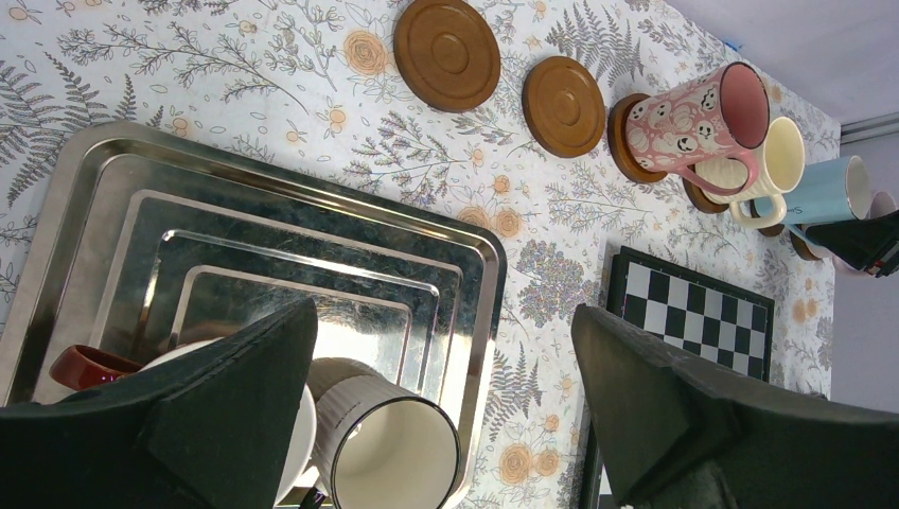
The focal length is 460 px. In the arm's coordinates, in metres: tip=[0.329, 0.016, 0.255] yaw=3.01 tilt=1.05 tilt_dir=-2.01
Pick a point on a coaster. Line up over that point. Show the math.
Coaster: at (444, 41)
Spot straight below the gripper: (304, 310)
Gap right in the picture ≈ 0.115 m
Gap up in the picture ≈ 0.250 m
Picture right, in the arm's axes = (cos(yaw), sin(yaw)) = (cos(3.01), sin(3.01)) = (-0.991, 0.131)
Picture up, in the arm's axes = (-sin(yaw), cos(yaw)) = (-0.131, -0.991)
Move = gap right × picture right + gap up × picture up = 0.115 × (-0.991, 0.131) + 0.250 × (-0.131, -0.991) = (-0.147, -0.233) m
Goal = tip + move = (0.329, 0.016) + (-0.147, -0.233) = (0.182, -0.217) m
Distance to move = √((-0.147)² + (-0.233)²) = 0.275 m
Lined up to begin with (within 0.02 m)? 0.275 ≥ 0.02, so no
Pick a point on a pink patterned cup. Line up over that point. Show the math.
Pink patterned cup: at (698, 124)
Spot straight below the gripper: (304, 310)
Gap right in the picture ≈ 0.352 m
Gap up in the picture ≈ 0.185 m
Picture right, in the arm's axes = (cos(yaw), sin(yaw)) = (cos(3.01), sin(3.01)) = (-0.991, 0.131)
Picture up, in the arm's axes = (-sin(yaw), cos(yaw)) = (-0.131, -0.991)
Move = gap right × picture right + gap up × picture up = 0.352 × (-0.991, 0.131) + 0.185 × (-0.131, -0.991) = (-0.373, -0.137) m
Goal = tip + move = (0.329, 0.016) + (-0.373, -0.137) = (-0.044, -0.121) m
Distance to move = √((-0.373)² + (-0.137)²) = 0.397 m
Lined up to begin with (within 0.02 m)? 0.397 ≥ 0.02, so no
